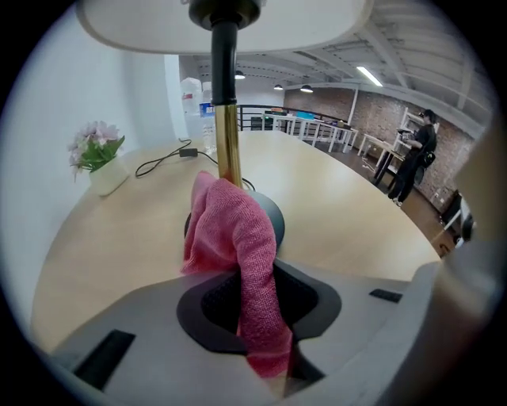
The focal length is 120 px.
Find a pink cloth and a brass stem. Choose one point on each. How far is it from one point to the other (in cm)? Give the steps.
Pink cloth: pixel (231, 231), depth ≈ 7.9 cm
Brass stem: pixel (226, 114), depth ≈ 7.3 cm
Gap across the image ≈ 8.3 cm
Depth gap = 7.9 - 7.3 = 0.6 cm
Distance = √(gap across the image² + depth gap²) = √(8.3² + 0.6²) = 8.3 cm
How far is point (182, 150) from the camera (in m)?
0.346
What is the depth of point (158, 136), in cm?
75.7
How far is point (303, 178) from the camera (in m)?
0.289
